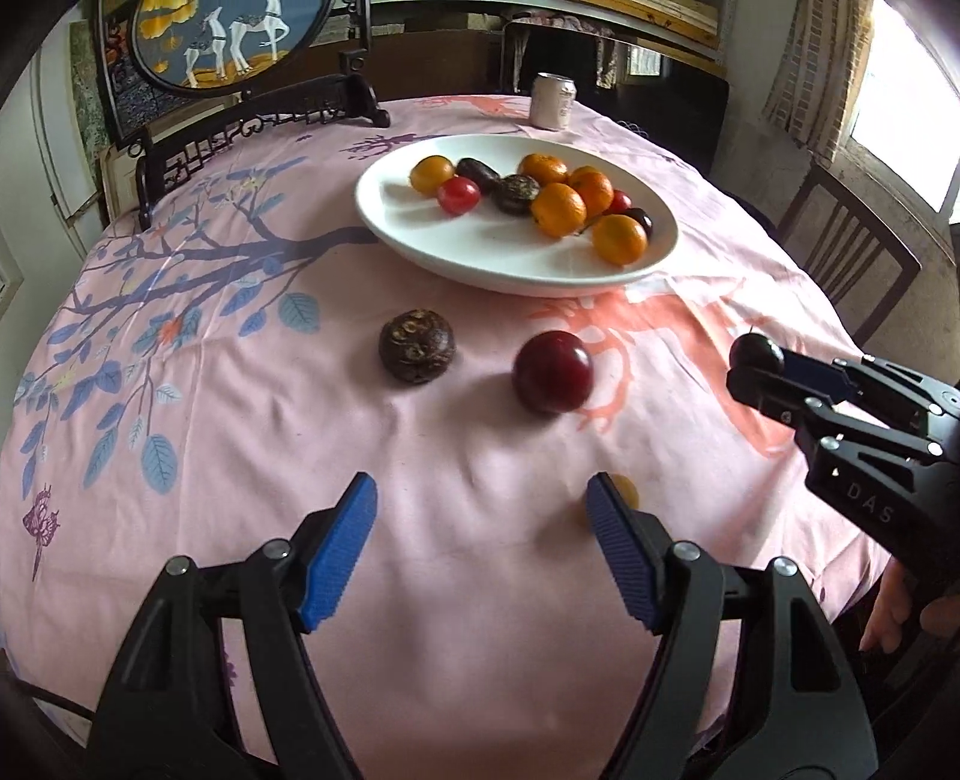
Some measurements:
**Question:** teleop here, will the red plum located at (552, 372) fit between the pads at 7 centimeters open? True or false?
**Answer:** True

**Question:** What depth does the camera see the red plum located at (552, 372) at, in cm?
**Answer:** 16.0 centimeters.

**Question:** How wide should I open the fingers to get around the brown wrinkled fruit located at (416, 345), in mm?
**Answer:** Looks like 38 millimeters.

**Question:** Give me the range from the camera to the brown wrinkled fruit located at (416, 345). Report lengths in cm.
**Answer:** Approximately 17.4 centimeters.

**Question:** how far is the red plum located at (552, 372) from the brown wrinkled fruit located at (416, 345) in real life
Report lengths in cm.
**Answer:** About 6.5 centimeters, straight-line.

